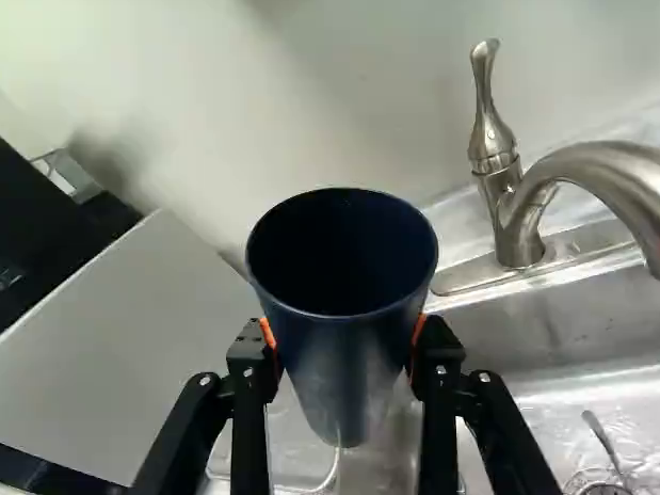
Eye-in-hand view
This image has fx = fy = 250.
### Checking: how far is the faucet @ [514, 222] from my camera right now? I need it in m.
Approx. 0.281 m

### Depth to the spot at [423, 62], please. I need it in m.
Approx. 0.328 m

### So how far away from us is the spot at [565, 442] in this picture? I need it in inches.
Approx. 12.7 in

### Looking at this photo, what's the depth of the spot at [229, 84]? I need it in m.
Approx. 0.390 m

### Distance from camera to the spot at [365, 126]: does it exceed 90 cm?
No

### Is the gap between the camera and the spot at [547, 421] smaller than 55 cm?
Yes

